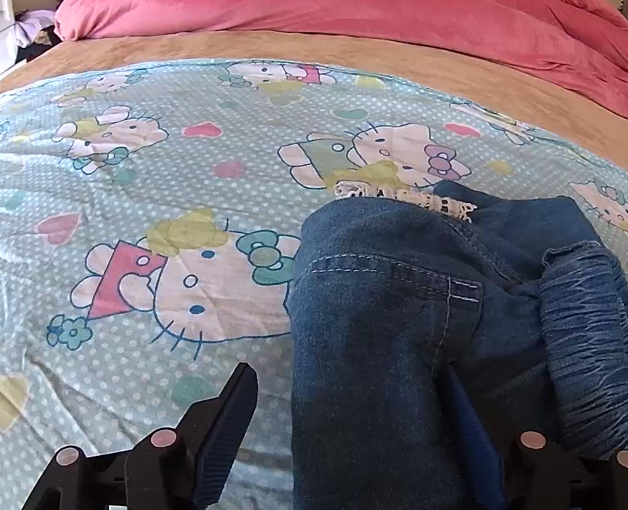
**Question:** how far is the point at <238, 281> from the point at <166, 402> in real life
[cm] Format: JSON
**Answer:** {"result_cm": 6.7}

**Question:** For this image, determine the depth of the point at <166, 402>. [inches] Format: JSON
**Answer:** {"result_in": 4.9}

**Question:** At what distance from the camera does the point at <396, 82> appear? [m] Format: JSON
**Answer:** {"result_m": 0.328}

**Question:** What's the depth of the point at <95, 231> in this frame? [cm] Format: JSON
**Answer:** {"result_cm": 18.2}

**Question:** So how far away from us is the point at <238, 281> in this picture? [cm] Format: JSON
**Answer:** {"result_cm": 16.6}

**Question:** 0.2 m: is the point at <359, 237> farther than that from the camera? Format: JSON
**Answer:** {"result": false}

